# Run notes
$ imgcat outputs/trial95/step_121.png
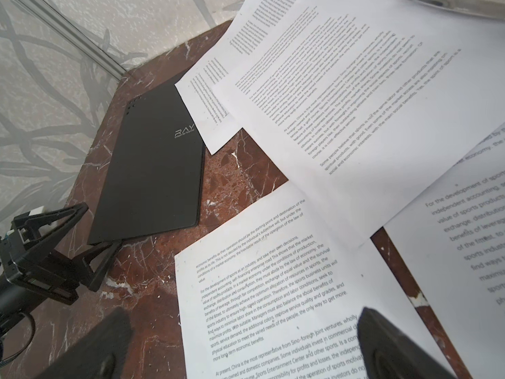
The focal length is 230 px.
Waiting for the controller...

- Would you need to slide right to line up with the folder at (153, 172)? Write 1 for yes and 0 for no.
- 0
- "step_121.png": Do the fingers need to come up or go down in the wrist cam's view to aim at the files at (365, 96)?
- up
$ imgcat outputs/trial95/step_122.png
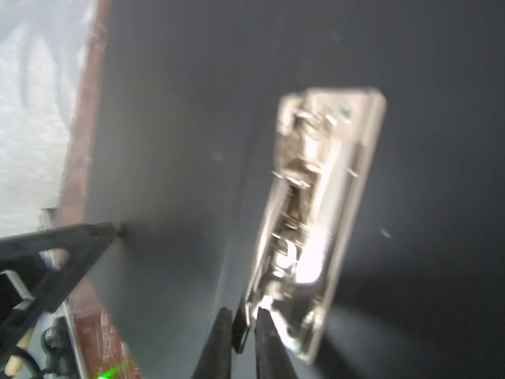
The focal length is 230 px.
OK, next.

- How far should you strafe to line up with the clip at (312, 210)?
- right by 3.0 centimeters
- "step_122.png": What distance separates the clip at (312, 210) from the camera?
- 9.3 centimeters
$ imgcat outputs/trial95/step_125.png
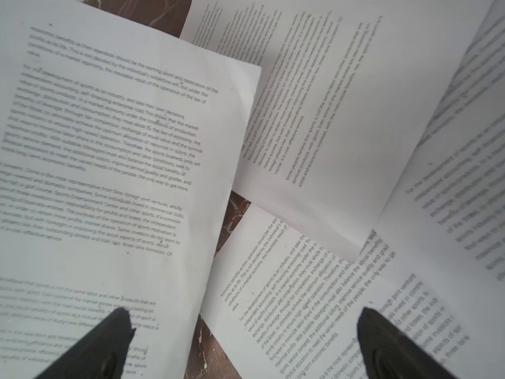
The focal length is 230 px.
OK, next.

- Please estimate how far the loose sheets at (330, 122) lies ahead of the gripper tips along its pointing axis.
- 13.6 centimeters
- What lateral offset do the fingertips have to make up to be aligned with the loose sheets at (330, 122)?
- right by 7.8 centimeters
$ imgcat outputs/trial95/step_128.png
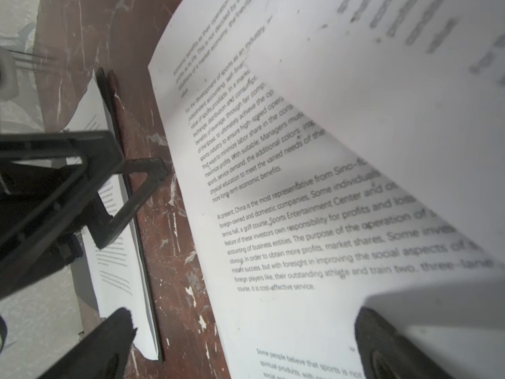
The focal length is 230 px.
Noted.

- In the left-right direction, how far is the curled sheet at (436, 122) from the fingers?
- right by 6.1 centimeters
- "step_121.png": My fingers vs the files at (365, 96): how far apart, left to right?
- right by 12.7 centimeters
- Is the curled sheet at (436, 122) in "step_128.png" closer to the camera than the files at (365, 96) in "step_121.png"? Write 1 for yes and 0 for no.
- 1
